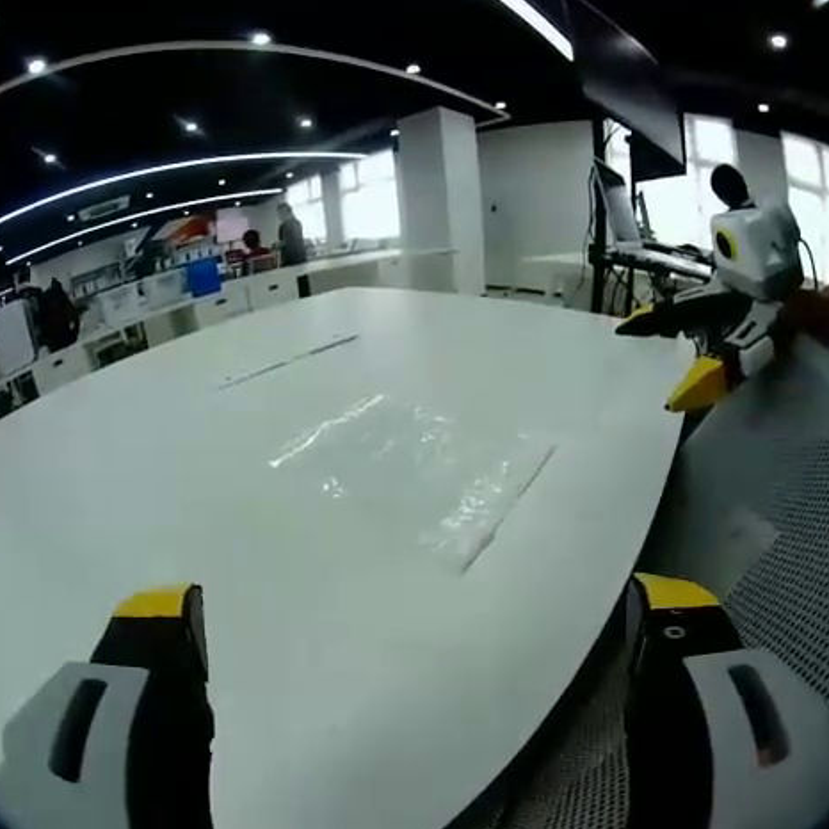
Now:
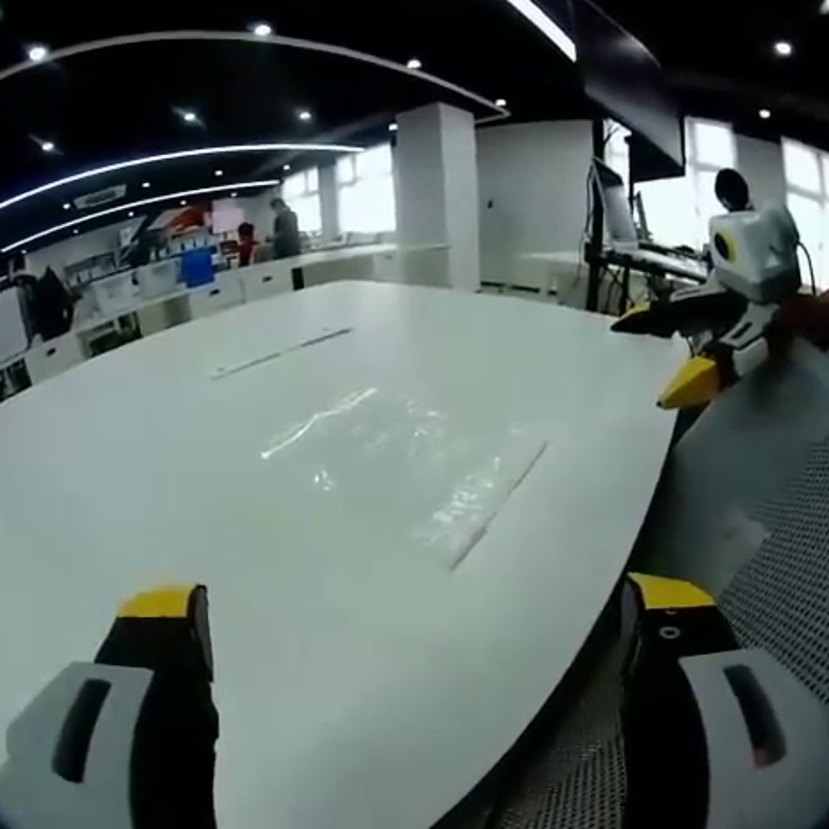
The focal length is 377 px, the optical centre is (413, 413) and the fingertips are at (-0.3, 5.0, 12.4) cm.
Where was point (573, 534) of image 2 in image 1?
[581, 538]
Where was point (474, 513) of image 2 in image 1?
[482, 518]
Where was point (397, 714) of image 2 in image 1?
[406, 721]
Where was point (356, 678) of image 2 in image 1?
[364, 685]
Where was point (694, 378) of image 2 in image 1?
[701, 379]
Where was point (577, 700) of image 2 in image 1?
[587, 700]
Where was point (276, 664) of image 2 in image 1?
[283, 672]
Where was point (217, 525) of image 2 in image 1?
[225, 533]
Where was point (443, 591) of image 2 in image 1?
[451, 596]
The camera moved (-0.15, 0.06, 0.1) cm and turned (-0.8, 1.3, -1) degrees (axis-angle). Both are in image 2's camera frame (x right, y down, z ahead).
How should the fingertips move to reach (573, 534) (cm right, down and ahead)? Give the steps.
Match in image 1: (581, 538)
Lens distortion: too large to triangulate
Estimated depth ~ 23.6 cm
Right of the camera ~ 11.2 cm
Down from the camera ~ 8.4 cm
Offset = (right, down, depth) - fingertips = (11.2, 8.4, 23.6) - (-0.3, 5.0, 12.4) = (11.5, 3.4, 11.2) cm
Between the fingers? no
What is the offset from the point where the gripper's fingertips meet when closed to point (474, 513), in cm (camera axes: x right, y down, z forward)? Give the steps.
Match in image 1: (482, 518)
Lens distortion: small
With the camera's turn undone = (482, 518) rotated by (0.8, -1.3, 1) degrees = (471, 513)
Disparity in x = 471 - 474 = -3 px, too small to triangulate
Estimated depth ~ 26.5 cm
Right of the camera ~ 4.4 cm
Down from the camera ~ 7.3 cm
Offset = (right, down, depth) - fingertips = (4.4, 7.3, 26.5) - (-0.3, 5.0, 12.4) = (4.7, 2.3, 14.1) cm
Between the fingers? no
